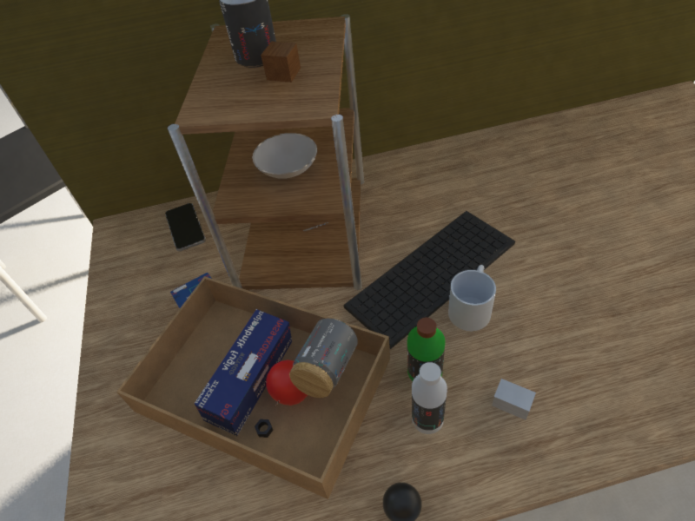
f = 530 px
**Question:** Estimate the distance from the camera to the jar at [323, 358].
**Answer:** 82.3 centimeters

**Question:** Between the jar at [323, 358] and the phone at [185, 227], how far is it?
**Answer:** 56.4 centimeters

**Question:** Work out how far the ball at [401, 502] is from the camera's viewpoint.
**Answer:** 74.6 centimeters

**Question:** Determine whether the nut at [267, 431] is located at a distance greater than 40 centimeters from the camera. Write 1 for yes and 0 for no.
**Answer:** 1

